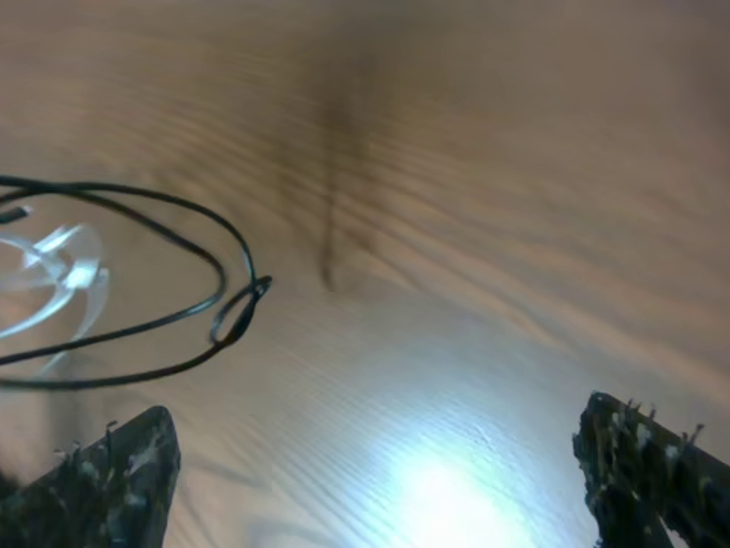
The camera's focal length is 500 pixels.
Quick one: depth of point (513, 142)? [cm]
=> about 29.5 centimetres
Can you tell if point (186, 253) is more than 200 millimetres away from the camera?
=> yes
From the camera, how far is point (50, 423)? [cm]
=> about 53.1 centimetres
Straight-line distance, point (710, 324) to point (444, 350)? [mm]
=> about 139 millimetres
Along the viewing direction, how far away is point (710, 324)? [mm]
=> about 238 millimetres
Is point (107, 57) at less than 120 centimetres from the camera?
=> yes
